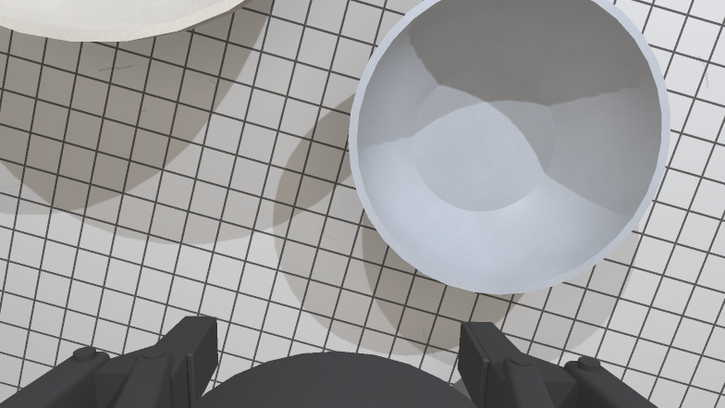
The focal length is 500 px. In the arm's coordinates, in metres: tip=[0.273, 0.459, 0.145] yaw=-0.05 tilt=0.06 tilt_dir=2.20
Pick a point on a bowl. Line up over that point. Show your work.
Bowl: at (509, 139)
Where the gripper would land: (347, 268)
Gap right in the picture ≈ 0.067 m
Gap up in the picture ≈ 0.059 m
Picture right, in the arm's axes = (cos(yaw), sin(yaw)) = (cos(-0.05), sin(-0.05)) = (0.999, -0.050)
Picture up, in the arm's axes = (-sin(yaw), cos(yaw)) = (0.050, 0.999)
Move = gap right × picture right + gap up × picture up = 0.067 × (0.999, -0.050) + 0.059 × (0.050, 0.999) = (0.070, 0.056) m
Goal = tip + move = (0.273, 0.459) + (0.070, 0.056) = (0.343, 0.515) m
Length of the move = √(0.070² + 0.056²) = 0.090 m
Lined up to begin with (within 0.02 m)? 0.090 ≥ 0.02, so no
